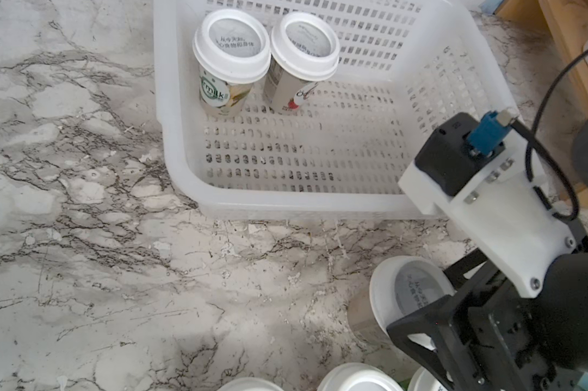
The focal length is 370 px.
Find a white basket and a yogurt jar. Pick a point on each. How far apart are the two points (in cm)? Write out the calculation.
White basket: pixel (317, 162), depth ≈ 40.5 cm
Yogurt jar: pixel (230, 40), depth ≈ 33.8 cm
Difference across the image ≈ 13.3 cm
Depth difference = 40.5 − 33.8 = 6.7 cm
Distance = √(difference across the image² + depth difference²) = √(13.3² + 6.7²) = 14.9 cm
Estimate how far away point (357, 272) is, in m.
0.370
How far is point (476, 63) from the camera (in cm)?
38.5
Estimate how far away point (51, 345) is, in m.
0.274
